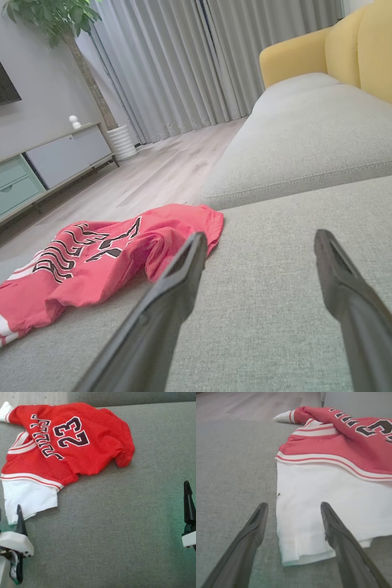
Which is farther away in this picture, pixel x=298, y=79 or pixel x=84, y=188?

pixel x=84, y=188

From this vantage point, how far off is pixel x=100, y=68? (Unit: m)

3.88 meters

What depth does the camera see pixel x=288, y=92 at? (Unit: m)

1.54 meters

Could you check which is nearer to the camera, pixel x=55, y=71 or pixel x=99, y=60?

pixel x=55, y=71

Pixel x=84, y=188 from pixel x=55, y=71, distance? (Unit: m)

1.32 meters

I'm checking: pixel x=34, y=28 further than 7.5 meters from the camera?

no

How far is pixel x=298, y=79 away from pixel x=34, y=28? (Unit: m)

2.65 meters

